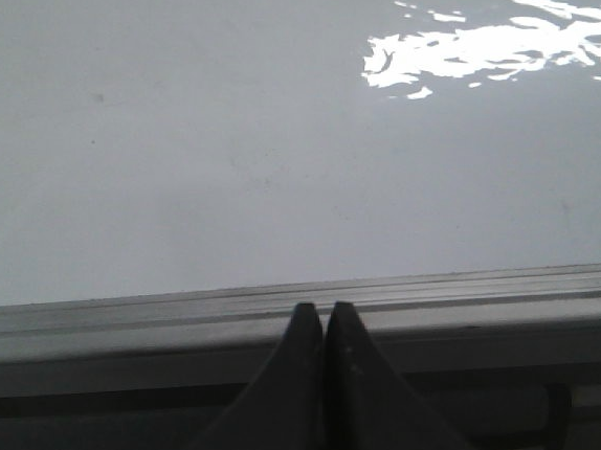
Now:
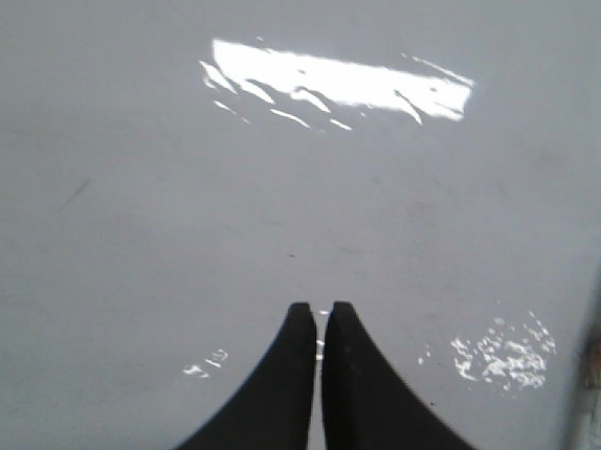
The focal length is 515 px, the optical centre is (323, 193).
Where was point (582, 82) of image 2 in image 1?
out of view
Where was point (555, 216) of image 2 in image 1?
out of view
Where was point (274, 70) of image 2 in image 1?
out of view
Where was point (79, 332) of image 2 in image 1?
[305, 98]
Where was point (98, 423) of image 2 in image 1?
[346, 186]
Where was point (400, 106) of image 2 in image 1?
out of view
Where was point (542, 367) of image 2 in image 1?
out of view
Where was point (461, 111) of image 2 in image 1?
out of view
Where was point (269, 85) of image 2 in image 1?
out of view
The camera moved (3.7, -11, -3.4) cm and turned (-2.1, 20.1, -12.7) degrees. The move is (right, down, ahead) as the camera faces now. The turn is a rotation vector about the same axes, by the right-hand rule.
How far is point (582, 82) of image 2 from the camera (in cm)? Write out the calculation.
Same point in image 1: out of view, so can't triangulate
Estimated depth ≈ 32.6 cm
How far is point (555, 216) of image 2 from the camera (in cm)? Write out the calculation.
Same point in image 1: out of view, so can't triangulate
Estimated depth ≈ 30.0 cm
